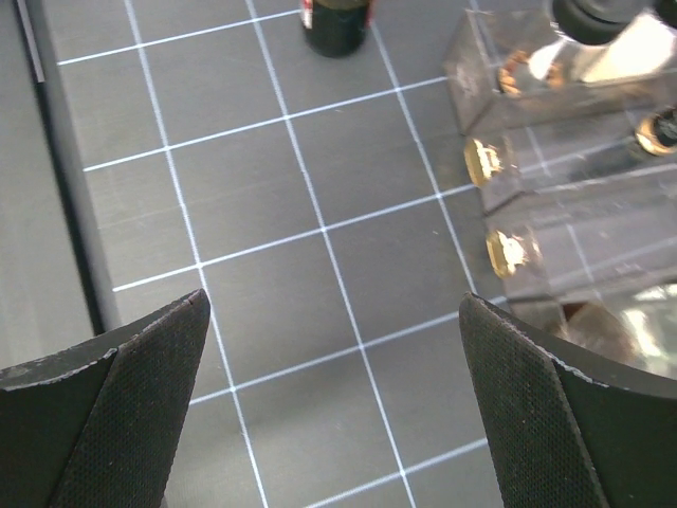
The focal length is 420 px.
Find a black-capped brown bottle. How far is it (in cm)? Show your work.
Pixel: (334, 23)
Edge pixels: (304, 28), (367, 28)
Apparent size = 367 − 304 = 63 px
Actual size ≈ 5.6 cm
Depth = focal length × actual size / apparent size = 420 × 5.6 / 63 = 37.3 cm
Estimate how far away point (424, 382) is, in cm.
34.2
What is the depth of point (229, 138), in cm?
36.7
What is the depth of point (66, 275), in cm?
33.1
